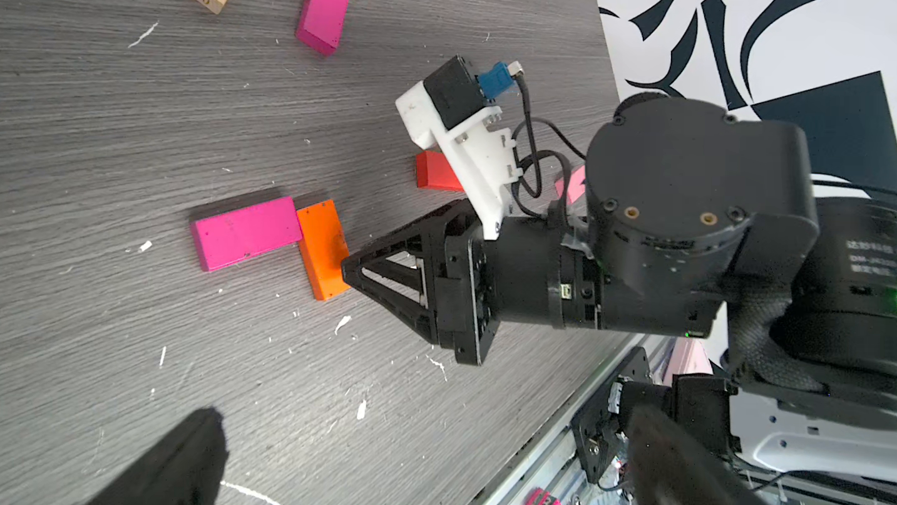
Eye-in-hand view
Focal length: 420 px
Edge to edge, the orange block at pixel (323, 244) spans 3.1 cm.
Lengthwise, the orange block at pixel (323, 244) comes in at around 5.9 cm.
